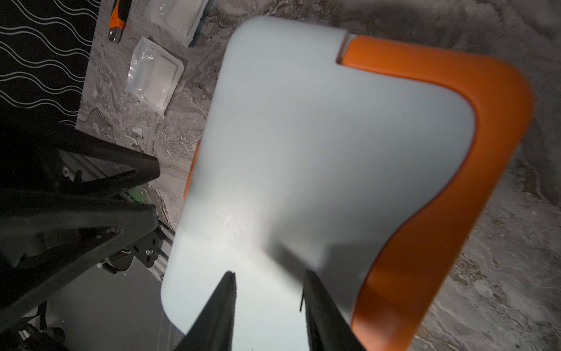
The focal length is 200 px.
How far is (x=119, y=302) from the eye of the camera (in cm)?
40.6

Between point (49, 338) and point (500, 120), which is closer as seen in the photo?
point (500, 120)

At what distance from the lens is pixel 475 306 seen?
0.202m

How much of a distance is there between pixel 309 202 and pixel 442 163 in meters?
0.060

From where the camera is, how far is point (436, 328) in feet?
0.705

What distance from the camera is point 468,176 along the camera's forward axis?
0.265 ft

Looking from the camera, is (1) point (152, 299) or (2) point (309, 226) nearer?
(2) point (309, 226)

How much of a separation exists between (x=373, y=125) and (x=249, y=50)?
81 millimetres

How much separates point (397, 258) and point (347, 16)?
258 millimetres

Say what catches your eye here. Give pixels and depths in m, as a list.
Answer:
- orange handle [494,140]: 0.078 m

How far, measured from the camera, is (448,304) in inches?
8.27

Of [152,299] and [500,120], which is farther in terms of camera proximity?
[152,299]

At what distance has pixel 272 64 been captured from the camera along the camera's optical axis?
0.111 meters

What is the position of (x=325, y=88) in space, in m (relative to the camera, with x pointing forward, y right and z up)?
(0.101, 0.028, 0.040)

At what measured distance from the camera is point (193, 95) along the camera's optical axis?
1.046 feet

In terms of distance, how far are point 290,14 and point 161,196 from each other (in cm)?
33.7

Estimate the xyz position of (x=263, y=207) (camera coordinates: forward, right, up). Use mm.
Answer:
(116, -5, -20)

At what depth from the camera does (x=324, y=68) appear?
0.101 metres
